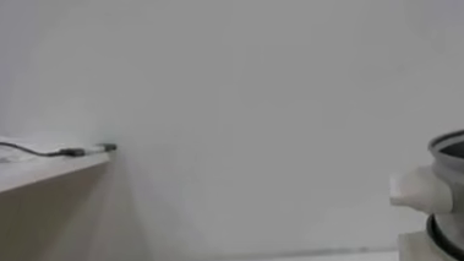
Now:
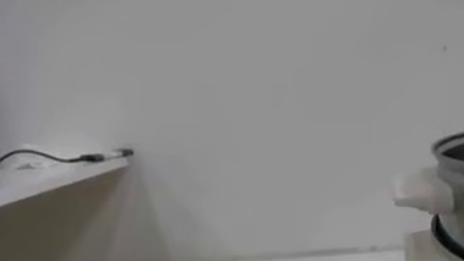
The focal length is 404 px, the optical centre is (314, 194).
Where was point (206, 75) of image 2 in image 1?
[193, 68]
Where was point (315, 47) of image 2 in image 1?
[306, 41]
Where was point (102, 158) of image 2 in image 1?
[82, 153]
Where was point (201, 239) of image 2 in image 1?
[186, 237]
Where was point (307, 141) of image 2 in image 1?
[297, 138]
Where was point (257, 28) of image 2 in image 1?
[247, 21]
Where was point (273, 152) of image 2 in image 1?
[262, 149]
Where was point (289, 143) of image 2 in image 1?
[278, 140]
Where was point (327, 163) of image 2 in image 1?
[317, 161]
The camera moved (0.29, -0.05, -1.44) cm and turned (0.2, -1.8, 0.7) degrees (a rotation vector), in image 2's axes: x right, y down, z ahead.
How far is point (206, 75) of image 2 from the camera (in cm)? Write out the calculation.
Same point in image 1: (193, 68)
Lens distortion: small
Without the rotation = (193, 68) rotated by (-0.2, 1.8, -0.7) degrees = (205, 72)
Disparity in y = 72 - 75 = -3 px, too small to triangulate
Estimated depth ≈ 66.8 cm
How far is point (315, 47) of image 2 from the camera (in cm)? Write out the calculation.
Same point in image 1: (306, 41)
Lens distortion: small
Without the rotation = (306, 41) rotated by (-0.2, 1.8, -0.7) degrees = (317, 43)
Disparity in y = 43 - 47 = -4 px, too small to triangulate
Estimated depth ≈ 63.6 cm
